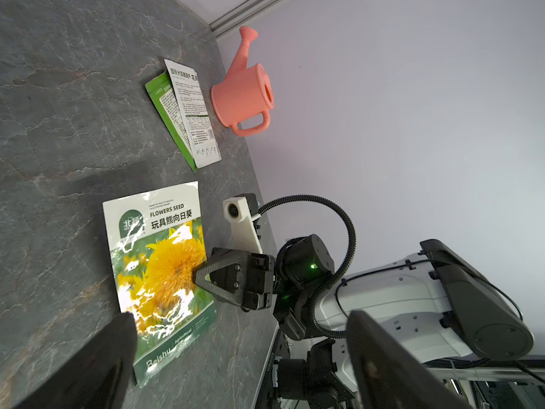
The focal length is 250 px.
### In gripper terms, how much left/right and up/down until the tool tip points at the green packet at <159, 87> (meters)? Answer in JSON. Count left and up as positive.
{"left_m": 0.119, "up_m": 0.043}

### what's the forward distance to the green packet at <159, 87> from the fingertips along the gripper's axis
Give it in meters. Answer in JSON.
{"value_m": 0.340}

